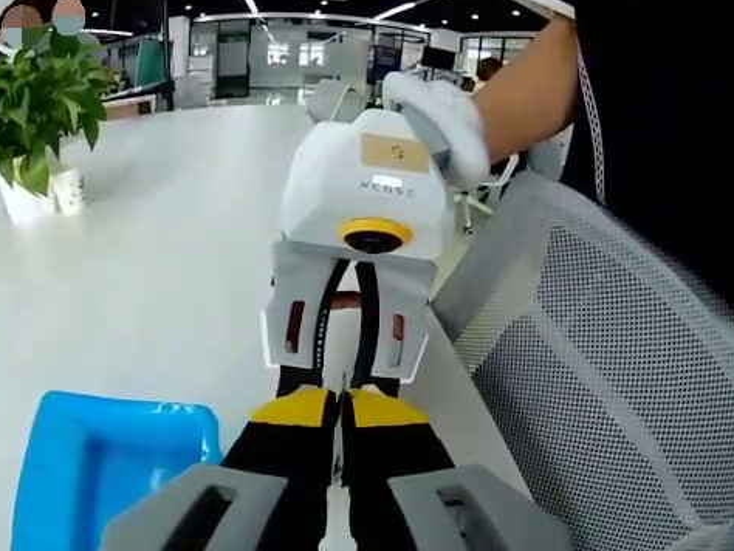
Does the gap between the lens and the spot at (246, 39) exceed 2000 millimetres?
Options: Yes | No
Yes
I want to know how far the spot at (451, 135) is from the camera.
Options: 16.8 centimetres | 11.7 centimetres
11.7 centimetres
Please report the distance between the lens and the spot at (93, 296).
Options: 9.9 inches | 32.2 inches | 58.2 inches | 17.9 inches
9.9 inches
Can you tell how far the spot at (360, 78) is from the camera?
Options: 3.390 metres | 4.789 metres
4.789 metres
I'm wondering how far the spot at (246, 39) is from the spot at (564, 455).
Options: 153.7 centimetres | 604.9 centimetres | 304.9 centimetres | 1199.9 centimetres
604.9 centimetres
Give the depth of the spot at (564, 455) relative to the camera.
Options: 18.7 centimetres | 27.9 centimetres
18.7 centimetres
